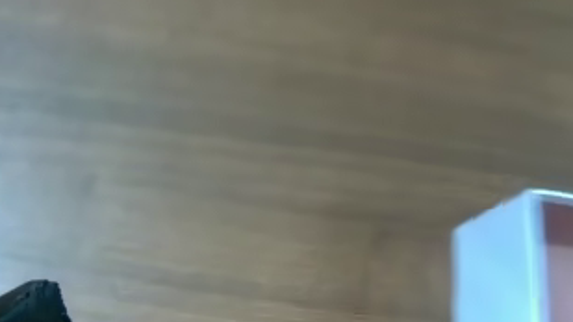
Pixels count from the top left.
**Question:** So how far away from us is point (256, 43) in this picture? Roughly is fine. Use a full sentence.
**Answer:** The distance from the camera to point (256, 43) is 397 mm.

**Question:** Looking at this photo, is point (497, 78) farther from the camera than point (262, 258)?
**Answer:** Yes.

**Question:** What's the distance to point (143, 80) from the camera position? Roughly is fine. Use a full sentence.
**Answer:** The range from the camera to point (143, 80) is 375 mm.

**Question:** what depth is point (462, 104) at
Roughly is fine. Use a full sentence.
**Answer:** The camera's distance to point (462, 104) comes out to 410 mm.

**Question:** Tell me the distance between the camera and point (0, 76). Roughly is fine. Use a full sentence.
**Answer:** Looking through the camera, point (0, 76) is about 362 mm away.

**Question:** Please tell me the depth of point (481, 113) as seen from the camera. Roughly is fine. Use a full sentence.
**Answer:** From the lens, point (481, 113) is about 410 mm away.

